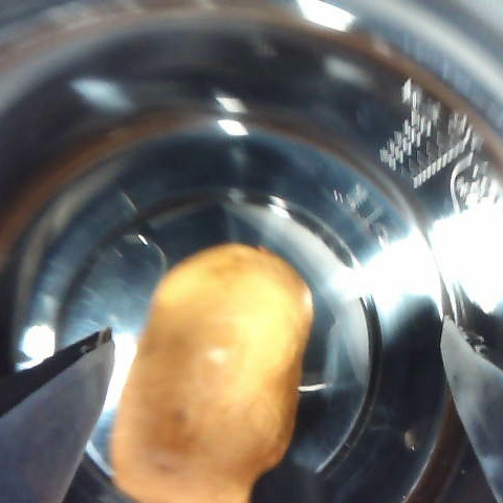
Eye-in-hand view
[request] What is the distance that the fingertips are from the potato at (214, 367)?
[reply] 23 millimetres
